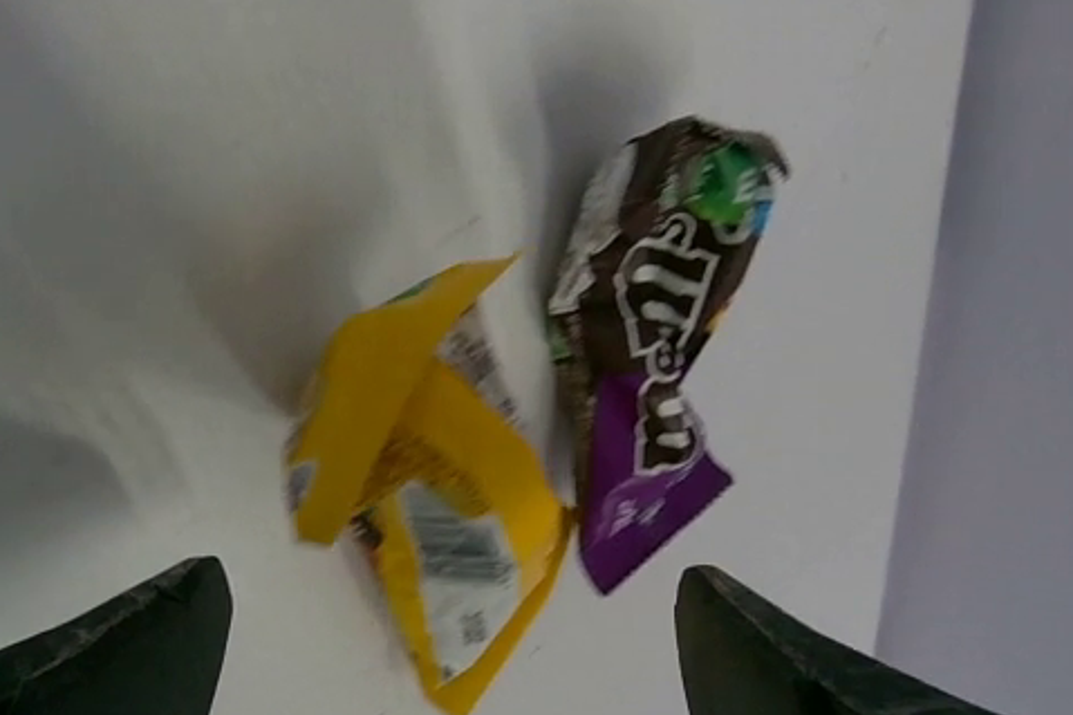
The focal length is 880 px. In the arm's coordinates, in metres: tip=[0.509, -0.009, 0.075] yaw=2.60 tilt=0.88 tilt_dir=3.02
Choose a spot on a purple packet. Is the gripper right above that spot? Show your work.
Purple packet: pixel (670, 223)
Spot straight below the gripper: (265, 470)
Error right in the picture ≈ 0.095 m
Error up in the picture ≈ 0.035 m
Picture right, in the arm's axes = (cos(yaw), sin(yaw)) = (cos(2.60), sin(2.60)) = (-0.857, 0.516)
Picture up, in the arm's axes = (-sin(yaw), cos(yaw)) = (-0.516, -0.857)
Move = error right × picture right + error up × picture up = 0.095 × (-0.857, 0.516) + 0.035 × (-0.516, -0.857) = (-0.099, 0.019) m
Goal = tip + move = (0.509, -0.009) + (-0.099, 0.019) = (0.410, 0.010) m
Length of the move = √((-0.099)² + 0.019²) = 0.101 m
Lined up (within 0.02 m)? 0.101 ≥ 0.02, so no
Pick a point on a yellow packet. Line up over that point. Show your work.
Yellow packet: pixel (408, 453)
Spot straight below the gripper: (265, 470)
Error right in the picture ≈ 0.003 m
Error up in the picture ≈ 0.019 m
Picture right, in the arm's axes = (cos(yaw), sin(yaw)) = (cos(2.60), sin(2.60)) = (-0.857, 0.516)
Picture up, in the arm's axes = (-sin(yaw), cos(yaw)) = (-0.516, -0.857)
Move = error right × picture right + error up × picture up = 0.003 × (-0.857, 0.516) + 0.019 × (-0.516, -0.857) = (-0.012, -0.015) m
Goal = tip + move = (0.509, -0.009) + (-0.012, -0.015) = (0.497, -0.024) m
Length of the move = √((-0.012)² + (-0.015)²) = 0.019 m
Already lined up (within 0.02 m)? 0.019 < 0.02, so yes
